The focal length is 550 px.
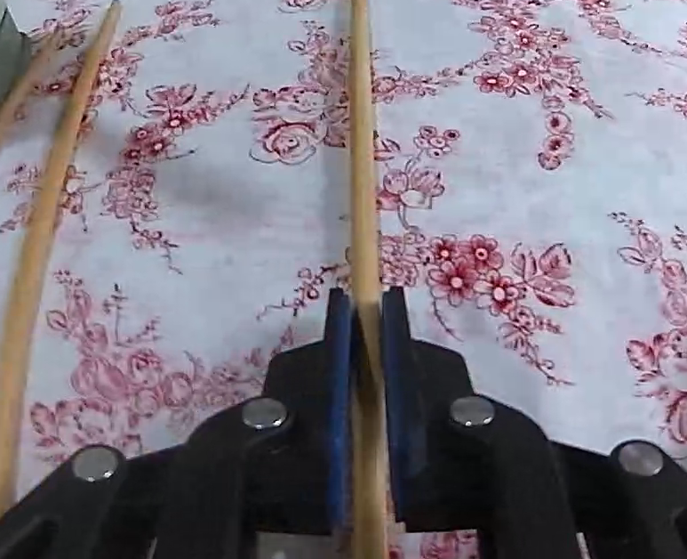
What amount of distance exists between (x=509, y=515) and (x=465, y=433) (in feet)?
0.058

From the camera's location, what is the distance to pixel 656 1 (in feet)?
0.667

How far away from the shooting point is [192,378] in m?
0.132

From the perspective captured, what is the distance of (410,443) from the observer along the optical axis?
0.082 metres

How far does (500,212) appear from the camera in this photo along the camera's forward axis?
0.151 metres

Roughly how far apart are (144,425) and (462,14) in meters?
0.185

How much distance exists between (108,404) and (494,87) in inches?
6.18

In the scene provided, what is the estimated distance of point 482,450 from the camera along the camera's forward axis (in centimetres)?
7.8

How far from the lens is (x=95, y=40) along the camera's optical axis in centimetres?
19.7

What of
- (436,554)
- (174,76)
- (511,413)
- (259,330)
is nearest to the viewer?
(511,413)

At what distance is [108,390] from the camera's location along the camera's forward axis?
0.425ft

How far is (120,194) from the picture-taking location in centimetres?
15.9

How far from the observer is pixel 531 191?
154mm

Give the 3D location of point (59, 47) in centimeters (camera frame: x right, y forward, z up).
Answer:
(-12.4, 19.7, 9.3)

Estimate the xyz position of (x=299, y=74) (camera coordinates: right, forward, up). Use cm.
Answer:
(-1.6, 18.2, 7.1)

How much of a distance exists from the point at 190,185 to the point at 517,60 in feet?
0.408

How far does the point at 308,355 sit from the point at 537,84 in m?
0.134

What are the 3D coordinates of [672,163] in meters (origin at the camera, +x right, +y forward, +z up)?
(0.111, 0.157, 0.035)

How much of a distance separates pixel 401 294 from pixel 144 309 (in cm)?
6.9

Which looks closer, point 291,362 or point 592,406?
point 291,362

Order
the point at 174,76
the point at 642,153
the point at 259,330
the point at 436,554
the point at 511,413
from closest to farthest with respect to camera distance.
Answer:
1. the point at 511,413
2. the point at 436,554
3. the point at 259,330
4. the point at 642,153
5. the point at 174,76

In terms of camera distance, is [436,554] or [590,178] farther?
[590,178]
